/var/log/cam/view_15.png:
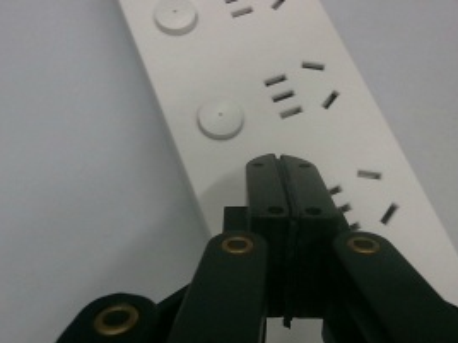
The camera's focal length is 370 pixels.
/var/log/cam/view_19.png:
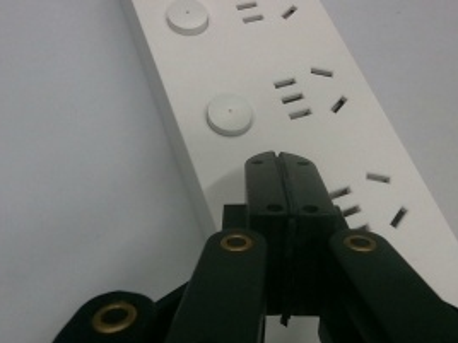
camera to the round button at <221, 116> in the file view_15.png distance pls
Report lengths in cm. 11.7cm
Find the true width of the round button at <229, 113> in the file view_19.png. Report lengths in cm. 1.5cm
